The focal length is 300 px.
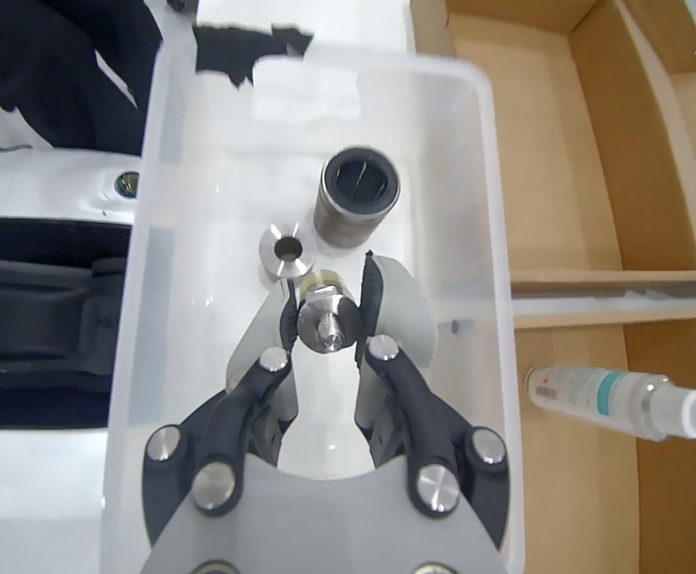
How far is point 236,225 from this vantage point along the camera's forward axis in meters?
0.241

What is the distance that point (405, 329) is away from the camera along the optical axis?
101mm

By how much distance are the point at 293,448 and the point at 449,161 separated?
9.56 inches

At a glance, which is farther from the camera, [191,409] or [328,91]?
[191,409]

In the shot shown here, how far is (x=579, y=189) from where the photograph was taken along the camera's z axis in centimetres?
29.6

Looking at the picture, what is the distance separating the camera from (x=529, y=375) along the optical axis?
25.5cm

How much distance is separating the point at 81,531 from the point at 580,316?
662 millimetres

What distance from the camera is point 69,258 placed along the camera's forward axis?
0.524 m

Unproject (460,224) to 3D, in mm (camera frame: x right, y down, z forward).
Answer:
(74, -42, 198)

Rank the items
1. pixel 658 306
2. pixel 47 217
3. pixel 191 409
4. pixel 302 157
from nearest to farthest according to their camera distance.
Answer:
pixel 191 409 < pixel 302 157 < pixel 658 306 < pixel 47 217

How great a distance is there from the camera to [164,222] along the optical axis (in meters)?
0.160

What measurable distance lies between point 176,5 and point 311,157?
1.131 m

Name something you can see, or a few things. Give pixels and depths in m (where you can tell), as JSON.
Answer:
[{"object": "spray bottle", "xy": [613, 396], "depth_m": 0.183}, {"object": "clear bin", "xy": [493, 169]}]

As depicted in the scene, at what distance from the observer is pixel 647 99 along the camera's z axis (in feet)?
0.839

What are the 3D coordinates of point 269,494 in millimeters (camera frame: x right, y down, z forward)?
(-15, 40, 57)

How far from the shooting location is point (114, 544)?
0.114 metres

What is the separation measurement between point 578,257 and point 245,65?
32.5cm

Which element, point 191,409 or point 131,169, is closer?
point 191,409
